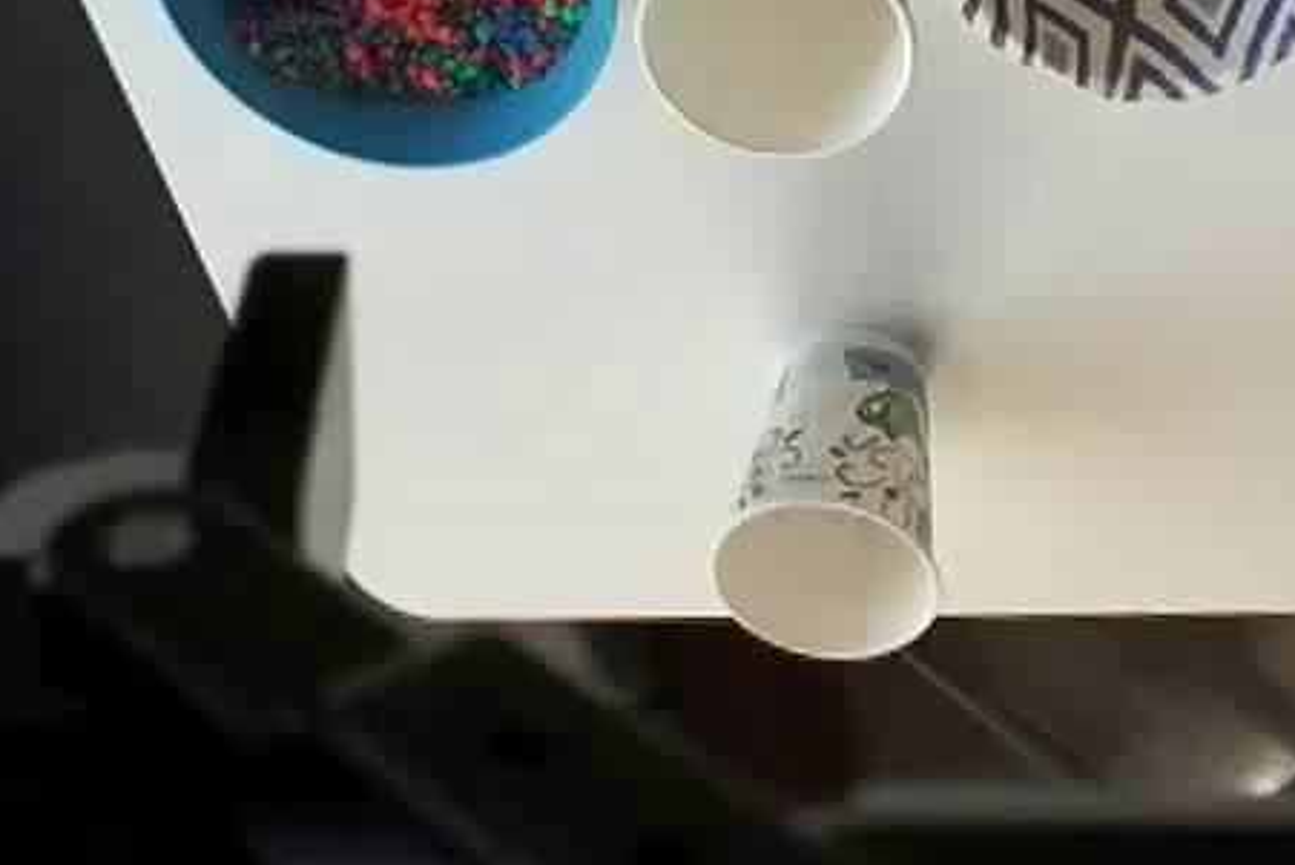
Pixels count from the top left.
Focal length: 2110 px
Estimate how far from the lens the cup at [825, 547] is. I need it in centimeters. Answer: approx. 84.4 cm
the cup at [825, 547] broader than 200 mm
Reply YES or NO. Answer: NO
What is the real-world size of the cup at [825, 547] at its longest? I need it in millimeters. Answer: approx. 125 mm
